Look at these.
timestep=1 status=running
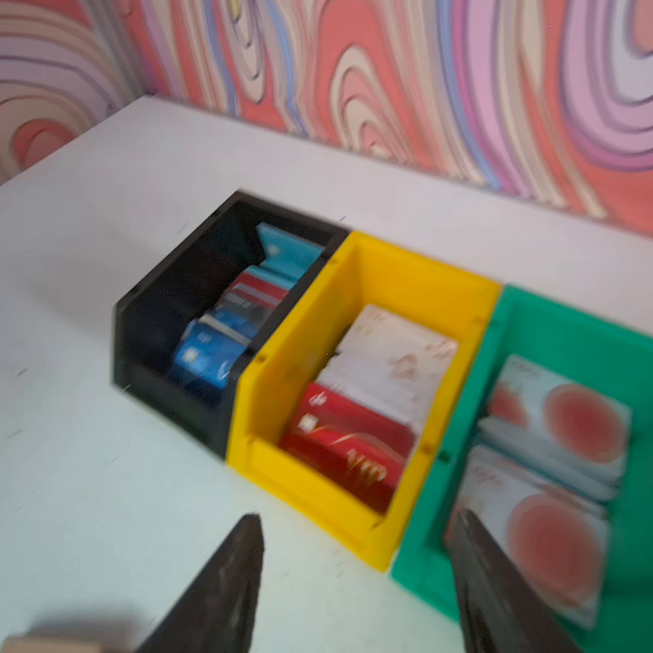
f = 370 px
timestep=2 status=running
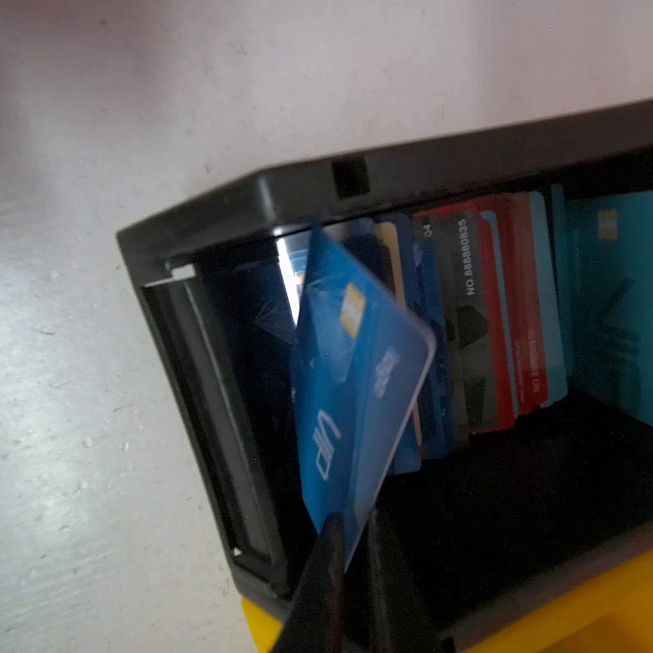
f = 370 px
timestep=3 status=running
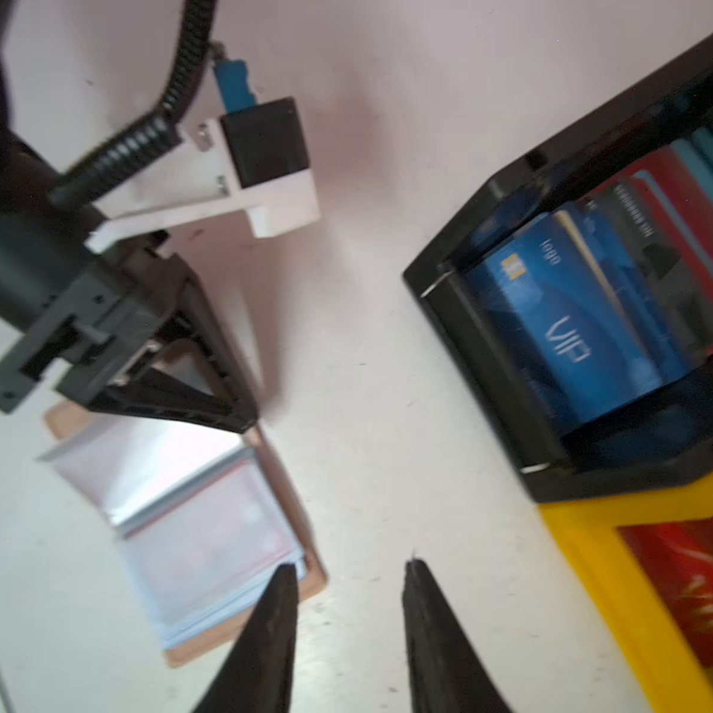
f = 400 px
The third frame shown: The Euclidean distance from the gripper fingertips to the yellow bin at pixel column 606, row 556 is 13.2 cm.
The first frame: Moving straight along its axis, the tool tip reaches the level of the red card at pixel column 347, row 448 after 13.6 cm.
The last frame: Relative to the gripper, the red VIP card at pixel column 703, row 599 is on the right.
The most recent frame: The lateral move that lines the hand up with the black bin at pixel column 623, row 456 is 10.7 cm right.
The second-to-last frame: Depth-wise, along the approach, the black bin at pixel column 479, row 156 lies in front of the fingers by 1.9 cm.
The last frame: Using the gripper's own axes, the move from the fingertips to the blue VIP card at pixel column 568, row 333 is 10.8 cm right, 1.0 cm up and 11.4 cm forward.
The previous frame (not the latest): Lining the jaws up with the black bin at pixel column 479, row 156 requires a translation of 2.6 cm right and 8.1 cm up.
